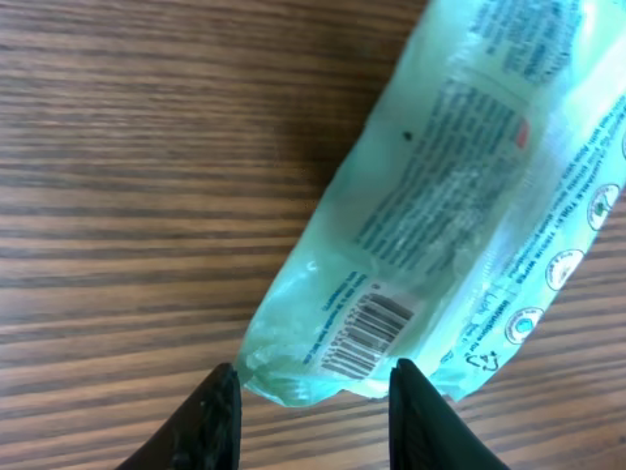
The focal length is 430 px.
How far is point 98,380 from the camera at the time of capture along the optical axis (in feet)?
0.363

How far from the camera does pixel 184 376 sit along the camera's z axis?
0.390 ft

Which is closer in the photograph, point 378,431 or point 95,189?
point 95,189

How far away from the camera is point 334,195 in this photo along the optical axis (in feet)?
0.315

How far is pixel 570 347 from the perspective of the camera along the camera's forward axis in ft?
0.568

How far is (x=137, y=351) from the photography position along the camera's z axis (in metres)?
0.111

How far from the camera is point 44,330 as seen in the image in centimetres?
10.1

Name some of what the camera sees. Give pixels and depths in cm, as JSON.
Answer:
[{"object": "wipes pack", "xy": [472, 222], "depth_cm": 9.5}]

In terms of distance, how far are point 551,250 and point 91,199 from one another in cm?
11.2

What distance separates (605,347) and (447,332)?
0.121 meters

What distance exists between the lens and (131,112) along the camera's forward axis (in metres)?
0.089

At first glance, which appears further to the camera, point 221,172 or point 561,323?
point 561,323

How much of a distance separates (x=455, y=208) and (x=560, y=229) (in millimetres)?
35

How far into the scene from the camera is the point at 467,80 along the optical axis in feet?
0.276

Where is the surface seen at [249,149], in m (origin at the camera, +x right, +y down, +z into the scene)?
(-0.015, -0.020, 0.100)

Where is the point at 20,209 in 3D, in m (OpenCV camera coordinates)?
(-0.062, -0.005, 0.089)

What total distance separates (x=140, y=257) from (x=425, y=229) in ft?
0.221

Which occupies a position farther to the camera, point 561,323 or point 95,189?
point 561,323
